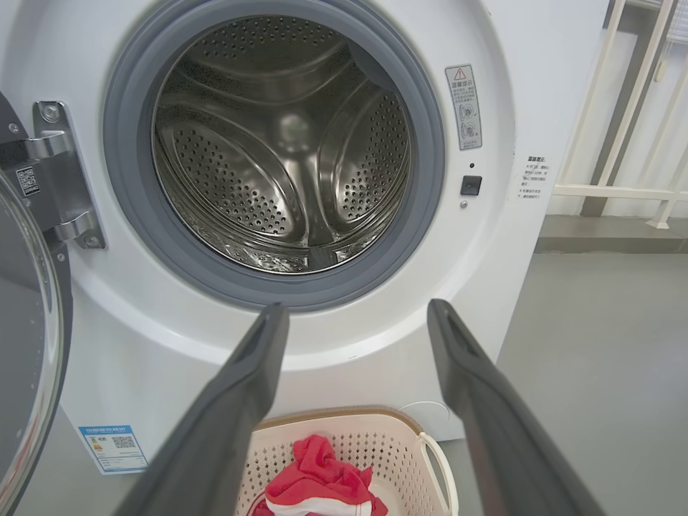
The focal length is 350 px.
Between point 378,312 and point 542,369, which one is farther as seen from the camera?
point 542,369

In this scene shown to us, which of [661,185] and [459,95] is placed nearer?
[459,95]

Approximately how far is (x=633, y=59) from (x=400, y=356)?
1.67 meters

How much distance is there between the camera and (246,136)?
0.69 meters

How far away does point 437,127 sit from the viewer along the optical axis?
1.171ft

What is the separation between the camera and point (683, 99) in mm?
1345

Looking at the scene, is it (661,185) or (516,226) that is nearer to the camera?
(516,226)

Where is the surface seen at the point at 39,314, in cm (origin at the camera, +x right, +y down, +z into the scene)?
(-19.8, 3.7, 23.4)

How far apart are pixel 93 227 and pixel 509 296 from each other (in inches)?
18.98

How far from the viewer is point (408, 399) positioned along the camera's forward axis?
0.51 metres

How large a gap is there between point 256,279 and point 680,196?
6.415 ft

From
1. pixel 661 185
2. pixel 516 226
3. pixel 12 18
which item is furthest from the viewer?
pixel 661 185

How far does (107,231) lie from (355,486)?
409 mm

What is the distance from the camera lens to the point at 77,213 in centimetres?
34.8

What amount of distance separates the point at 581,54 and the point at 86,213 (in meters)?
0.50

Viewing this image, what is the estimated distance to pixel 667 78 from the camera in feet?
4.39

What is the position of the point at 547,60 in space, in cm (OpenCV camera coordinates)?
(19.5, -18.9, 32.2)

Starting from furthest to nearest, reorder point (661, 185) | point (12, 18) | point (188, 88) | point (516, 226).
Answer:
point (661, 185)
point (188, 88)
point (516, 226)
point (12, 18)

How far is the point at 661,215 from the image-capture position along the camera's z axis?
1.48 meters

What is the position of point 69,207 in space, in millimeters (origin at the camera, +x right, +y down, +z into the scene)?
(-254, -46, 337)

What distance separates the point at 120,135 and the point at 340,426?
444 mm

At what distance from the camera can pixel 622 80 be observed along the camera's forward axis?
4.464 ft

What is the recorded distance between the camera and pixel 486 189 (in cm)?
39.2
